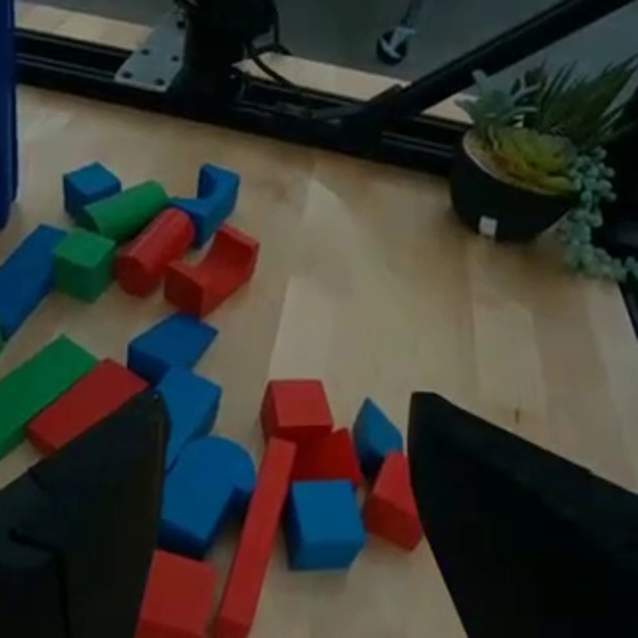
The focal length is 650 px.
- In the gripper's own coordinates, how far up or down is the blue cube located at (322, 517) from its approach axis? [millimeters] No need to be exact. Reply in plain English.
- In the wrist camera image, the vertical offset of the blue cube located at (322, 517) from the gripper's pointing line is 130 millimeters down.
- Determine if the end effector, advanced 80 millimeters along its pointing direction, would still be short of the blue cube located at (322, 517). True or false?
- True
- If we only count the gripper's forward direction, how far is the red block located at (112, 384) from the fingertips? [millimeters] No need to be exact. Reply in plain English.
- Projected onto the approach axis, the distance from the fingertips to the red block located at (112, 384) comes to 212 millimeters.
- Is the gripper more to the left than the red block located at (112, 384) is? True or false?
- False
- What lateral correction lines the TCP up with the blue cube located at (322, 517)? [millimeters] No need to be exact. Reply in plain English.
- The side offset from the fingertips to the blue cube located at (322, 517) works out to 30 millimeters to the right.
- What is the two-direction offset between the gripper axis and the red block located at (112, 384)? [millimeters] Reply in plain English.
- To center the red block located at (112, 384) on the tool axis, the gripper moves 75 millimeters to the left and 98 millimeters down.
